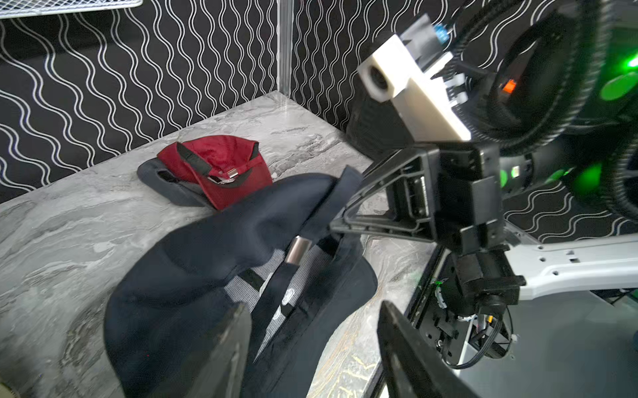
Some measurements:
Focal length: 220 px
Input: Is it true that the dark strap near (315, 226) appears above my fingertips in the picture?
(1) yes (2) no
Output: (1)
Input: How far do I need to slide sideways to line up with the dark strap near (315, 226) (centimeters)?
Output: 0.1 cm to the right
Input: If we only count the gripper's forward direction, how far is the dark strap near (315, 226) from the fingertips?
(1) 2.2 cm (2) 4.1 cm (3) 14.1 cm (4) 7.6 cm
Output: (4)
